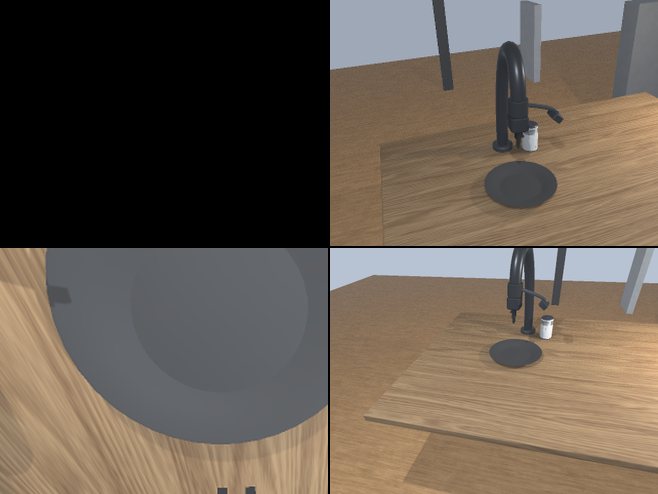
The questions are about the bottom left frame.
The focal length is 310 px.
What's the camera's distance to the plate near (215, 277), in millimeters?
Close to 260 millimeters.
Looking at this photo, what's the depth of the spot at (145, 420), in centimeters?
33 centimeters.
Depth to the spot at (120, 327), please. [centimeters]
I'd say 29 centimeters.
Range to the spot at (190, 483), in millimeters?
Depth: 407 millimeters.
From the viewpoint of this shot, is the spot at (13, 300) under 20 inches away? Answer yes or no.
Yes.
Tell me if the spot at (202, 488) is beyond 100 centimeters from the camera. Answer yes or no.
No.
